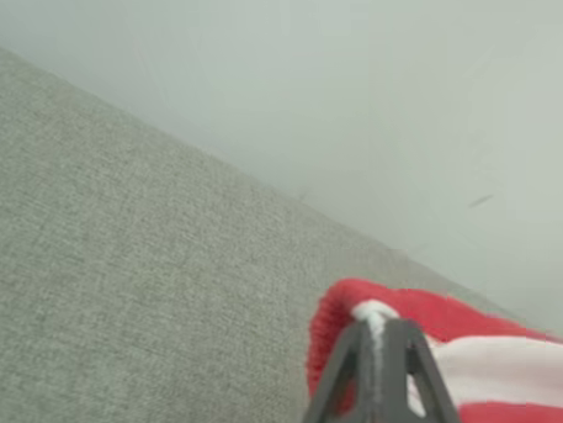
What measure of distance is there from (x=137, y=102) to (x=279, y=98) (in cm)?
9.2

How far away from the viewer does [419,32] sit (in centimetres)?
39.7

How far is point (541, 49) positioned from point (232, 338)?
0.319 metres

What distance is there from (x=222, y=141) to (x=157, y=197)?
21.0cm

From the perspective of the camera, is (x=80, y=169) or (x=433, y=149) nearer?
(x=80, y=169)

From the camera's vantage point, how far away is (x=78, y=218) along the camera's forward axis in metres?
0.193

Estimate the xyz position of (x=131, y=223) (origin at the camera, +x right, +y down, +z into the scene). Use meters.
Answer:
(-0.049, 0.005, 0.206)

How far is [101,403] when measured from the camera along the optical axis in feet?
0.457

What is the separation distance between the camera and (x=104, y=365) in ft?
0.490

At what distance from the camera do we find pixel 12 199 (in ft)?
0.610

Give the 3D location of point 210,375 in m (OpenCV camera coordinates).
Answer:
(-0.020, 0.045, 0.165)

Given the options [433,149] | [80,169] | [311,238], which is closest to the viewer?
[80,169]

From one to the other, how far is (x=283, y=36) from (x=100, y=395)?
306 millimetres

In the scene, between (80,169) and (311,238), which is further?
(311,238)

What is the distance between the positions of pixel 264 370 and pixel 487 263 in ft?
1.109

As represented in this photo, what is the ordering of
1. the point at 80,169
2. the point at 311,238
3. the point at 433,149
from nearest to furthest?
the point at 80,169
the point at 311,238
the point at 433,149

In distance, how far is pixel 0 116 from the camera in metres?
0.220

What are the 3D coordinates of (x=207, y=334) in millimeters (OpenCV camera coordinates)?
(-22, 37, 179)

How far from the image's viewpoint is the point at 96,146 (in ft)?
0.787

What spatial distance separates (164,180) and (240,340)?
0.282ft

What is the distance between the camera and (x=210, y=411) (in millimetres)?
154

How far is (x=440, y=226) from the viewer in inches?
17.99
